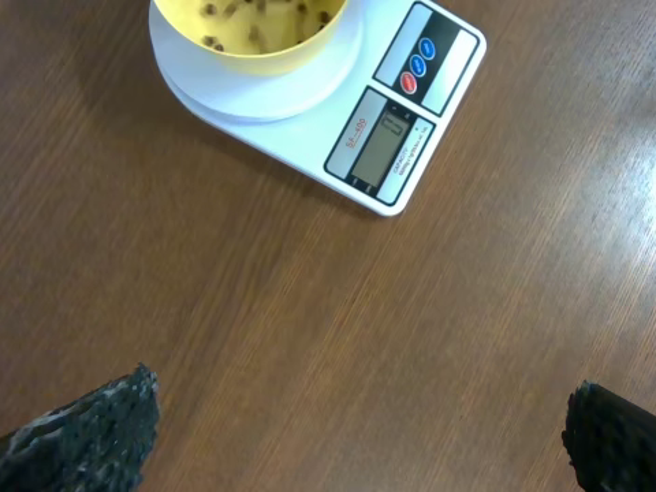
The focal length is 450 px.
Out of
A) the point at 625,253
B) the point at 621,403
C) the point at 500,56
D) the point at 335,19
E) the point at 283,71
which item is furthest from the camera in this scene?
the point at 500,56

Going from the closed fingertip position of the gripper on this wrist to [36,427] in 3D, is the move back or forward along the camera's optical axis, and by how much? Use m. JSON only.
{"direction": "back", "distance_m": 0.022}

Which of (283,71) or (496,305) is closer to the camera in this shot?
(283,71)

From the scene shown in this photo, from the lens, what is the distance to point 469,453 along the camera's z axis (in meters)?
0.297

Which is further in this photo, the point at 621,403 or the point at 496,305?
the point at 496,305

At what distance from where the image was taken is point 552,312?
0.992ft

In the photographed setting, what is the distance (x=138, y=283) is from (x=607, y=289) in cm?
33.5

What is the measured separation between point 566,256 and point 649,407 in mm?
121

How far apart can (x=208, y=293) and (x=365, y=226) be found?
0.121 m

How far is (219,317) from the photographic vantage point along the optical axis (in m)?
0.320

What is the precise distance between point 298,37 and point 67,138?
18.7 centimetres

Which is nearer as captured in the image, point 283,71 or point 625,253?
point 283,71

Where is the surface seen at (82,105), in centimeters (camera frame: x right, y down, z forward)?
(-18.0, -10.4, 34.4)

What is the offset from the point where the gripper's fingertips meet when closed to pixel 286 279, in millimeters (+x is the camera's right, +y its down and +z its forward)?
(-37, -10, 224)

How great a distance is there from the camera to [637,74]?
316 mm

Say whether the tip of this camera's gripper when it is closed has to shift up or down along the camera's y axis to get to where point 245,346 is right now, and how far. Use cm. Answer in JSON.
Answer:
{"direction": "down", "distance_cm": 3.6}

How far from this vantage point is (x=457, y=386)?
30.2 cm

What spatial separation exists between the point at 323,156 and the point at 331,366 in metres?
0.145

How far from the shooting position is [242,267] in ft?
1.057

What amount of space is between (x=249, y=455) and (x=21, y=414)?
0.523 feet

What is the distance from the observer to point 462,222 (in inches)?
12.36

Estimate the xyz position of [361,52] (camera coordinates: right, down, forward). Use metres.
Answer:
(0.024, -0.135, 0.308)

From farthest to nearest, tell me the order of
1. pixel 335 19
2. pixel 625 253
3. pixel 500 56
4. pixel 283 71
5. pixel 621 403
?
1. pixel 500 56
2. pixel 625 253
3. pixel 283 71
4. pixel 335 19
5. pixel 621 403

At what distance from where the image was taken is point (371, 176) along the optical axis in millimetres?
304

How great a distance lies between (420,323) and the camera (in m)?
0.309

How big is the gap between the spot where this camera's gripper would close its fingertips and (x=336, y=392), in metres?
0.224

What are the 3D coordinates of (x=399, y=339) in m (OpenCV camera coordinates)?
(0.051, 0.066, 0.309)
